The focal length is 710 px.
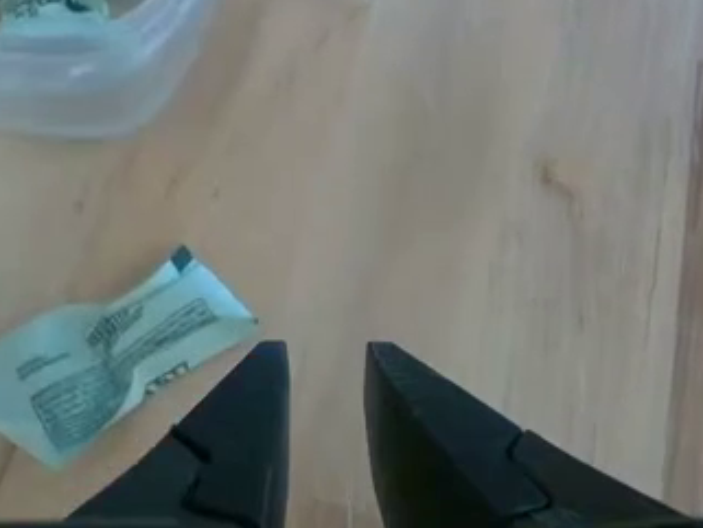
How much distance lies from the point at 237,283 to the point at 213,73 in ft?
0.18

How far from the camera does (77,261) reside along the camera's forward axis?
0.15m

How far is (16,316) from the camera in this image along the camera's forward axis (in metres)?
0.15

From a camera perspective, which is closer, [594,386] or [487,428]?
[487,428]

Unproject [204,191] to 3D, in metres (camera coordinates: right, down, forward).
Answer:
(-0.034, -0.017, 0.163)

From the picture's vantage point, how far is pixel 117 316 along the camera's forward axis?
14.4 cm

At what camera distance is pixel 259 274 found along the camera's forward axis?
0.16 m

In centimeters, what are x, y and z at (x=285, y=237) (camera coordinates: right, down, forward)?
(-1.5, -0.6, 16.2)

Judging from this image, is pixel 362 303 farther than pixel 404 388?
Yes

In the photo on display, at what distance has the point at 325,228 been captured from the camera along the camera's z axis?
0.16 m

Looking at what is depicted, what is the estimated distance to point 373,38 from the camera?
0.606 ft

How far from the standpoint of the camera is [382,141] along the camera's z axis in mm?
175

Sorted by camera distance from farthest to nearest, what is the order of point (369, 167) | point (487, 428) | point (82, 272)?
point (369, 167)
point (82, 272)
point (487, 428)

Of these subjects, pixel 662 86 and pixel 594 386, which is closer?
pixel 594 386

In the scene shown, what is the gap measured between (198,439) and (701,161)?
0.525ft

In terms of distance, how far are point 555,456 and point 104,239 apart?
114 mm

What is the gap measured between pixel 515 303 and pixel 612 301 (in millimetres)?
23

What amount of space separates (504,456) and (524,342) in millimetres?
94

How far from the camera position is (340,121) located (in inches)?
6.88

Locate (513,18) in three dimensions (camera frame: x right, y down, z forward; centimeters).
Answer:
(4.2, -6.5, 19.4)

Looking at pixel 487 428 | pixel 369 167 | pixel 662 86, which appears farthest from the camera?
pixel 662 86

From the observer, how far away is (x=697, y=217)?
7.14 inches

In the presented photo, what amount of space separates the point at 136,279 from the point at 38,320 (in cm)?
2.2
